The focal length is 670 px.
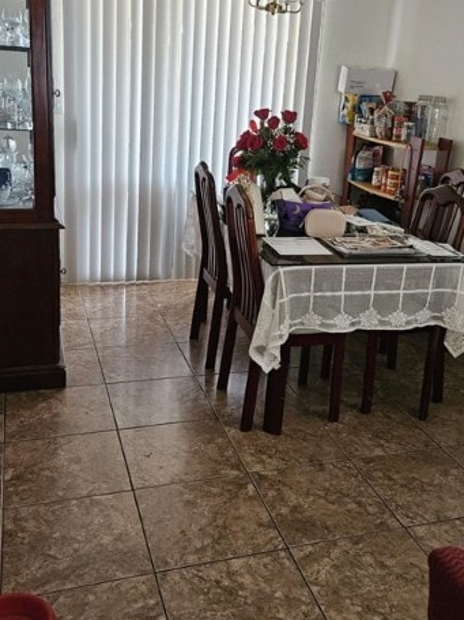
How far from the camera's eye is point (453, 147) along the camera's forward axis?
3989 millimetres

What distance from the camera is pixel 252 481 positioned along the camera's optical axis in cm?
261

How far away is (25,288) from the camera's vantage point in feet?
10.1

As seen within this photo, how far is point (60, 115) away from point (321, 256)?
2.32 metres

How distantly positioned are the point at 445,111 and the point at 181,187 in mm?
1828

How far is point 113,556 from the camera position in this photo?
87.1 inches

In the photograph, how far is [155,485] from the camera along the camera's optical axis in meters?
2.57

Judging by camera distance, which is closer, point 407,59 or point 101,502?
point 101,502

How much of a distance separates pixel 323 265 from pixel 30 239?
130cm

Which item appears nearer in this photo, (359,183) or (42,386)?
(42,386)

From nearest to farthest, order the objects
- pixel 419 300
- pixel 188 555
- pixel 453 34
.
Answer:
pixel 188 555 → pixel 419 300 → pixel 453 34

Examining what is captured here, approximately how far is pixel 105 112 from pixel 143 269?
1101 millimetres

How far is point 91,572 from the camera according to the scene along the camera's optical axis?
2143 mm

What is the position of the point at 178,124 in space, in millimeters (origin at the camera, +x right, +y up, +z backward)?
(-358, 1253, -4453)

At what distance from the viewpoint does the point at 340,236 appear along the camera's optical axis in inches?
120

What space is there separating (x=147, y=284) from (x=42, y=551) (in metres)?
2.68

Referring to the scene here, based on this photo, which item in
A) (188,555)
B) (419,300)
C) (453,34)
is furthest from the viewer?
(453,34)

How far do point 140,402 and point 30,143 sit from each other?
1.26 meters

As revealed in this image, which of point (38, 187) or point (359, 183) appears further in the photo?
point (359, 183)

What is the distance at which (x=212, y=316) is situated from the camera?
135 inches

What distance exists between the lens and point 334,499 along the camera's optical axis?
2522 mm

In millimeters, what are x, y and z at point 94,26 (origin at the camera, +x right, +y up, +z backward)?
(-859, 1770, -4095)

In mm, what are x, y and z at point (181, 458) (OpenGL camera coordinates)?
(-194, -579, -2736)
